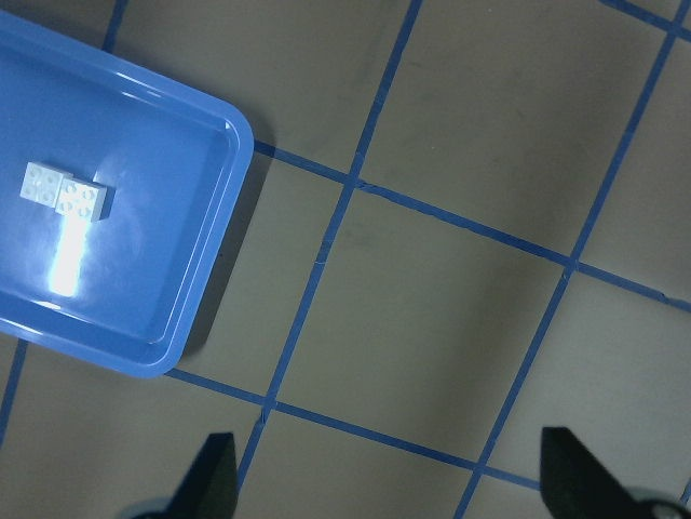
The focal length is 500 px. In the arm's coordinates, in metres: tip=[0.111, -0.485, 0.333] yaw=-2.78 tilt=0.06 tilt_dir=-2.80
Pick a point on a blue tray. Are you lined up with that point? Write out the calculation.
Blue tray: at (106, 292)
Where the gripper would land: (341, 280)
Offset right in the picture ≈ -0.226 m
Offset up in the picture ≈ -0.003 m
Picture right, in the arm's axes = (cos(yaw), sin(yaw)) = (cos(-2.78), sin(-2.78)) = (-0.935, -0.354)
Picture up, in the arm's axes = (-sin(yaw), cos(yaw)) = (0.354, -0.935)
Move = offset right × picture right + offset up × picture up = -0.226 × (-0.935, -0.354) + (-0.003) × (0.354, -0.935) = (0.210, 0.083) m
Target = tip + move = (0.111, -0.485) + (0.210, 0.083) = (0.321, -0.402) m
Length of the move = √(0.210² + 0.083²) = 0.226 m
Lined up (within 0.02 m)? 0.226 ≥ 0.02, so no
